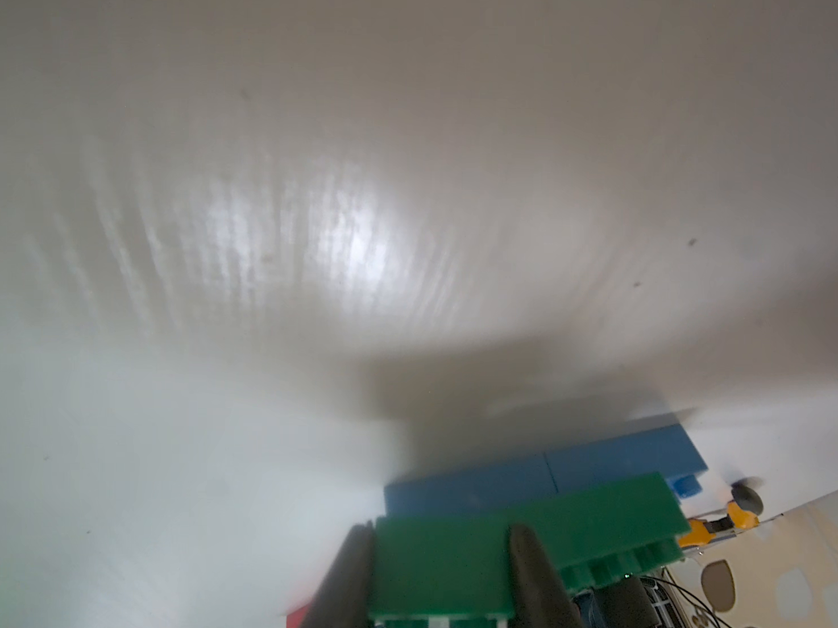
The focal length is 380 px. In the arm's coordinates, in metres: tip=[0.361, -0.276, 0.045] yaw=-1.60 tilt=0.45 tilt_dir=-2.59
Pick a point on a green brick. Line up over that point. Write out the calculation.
Green brick: pixel (440, 566)
Going straight down, the gripper lands at: (418, 435)
Gap right in the picture ~ -0.002 m
Gap up in the picture ~ 0.013 m, after correcting for the viewing angle (in raw pixels, the point is below the landing spot)
Picture right, in the arm's axes = (cos(yaw), sin(yaw)) = (cos(-1.60), sin(-1.60)) = (-0.029, -1.000)
Picture up, in the arm's axes = (-sin(yaw), cos(yaw)) = (1.000, -0.029)
Move = gap right * picture right + gap up * picture up = -0.002 * (-0.029, -1.000) + 0.013 * (1.000, -0.029) = (0.013, 0.002) m
Goal = tip + move = (0.361, -0.276) + (0.013, 0.002) = (0.374, -0.274) m
Distance to move = sqrt(0.013**2 + 0.002**2) = 0.013 m
Lined up before the move (within 0.02 m)? 0.013 < 0.02, so yes
